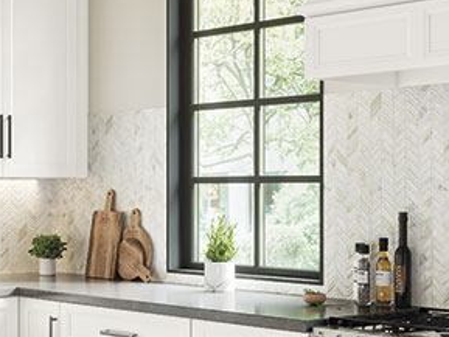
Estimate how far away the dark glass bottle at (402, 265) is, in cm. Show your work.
Endpoints: (403, 211), (402, 308)
Physical size ≈ 34.9 cm
Size in pixels = √((403 − 402)² + (308 − 211)²) = 97 px
Focal length ≈ 1120 px
Distance from the camera = focal length × physical size / size in pixels = 1120 × 34.9 / 97 = 403.0 cm
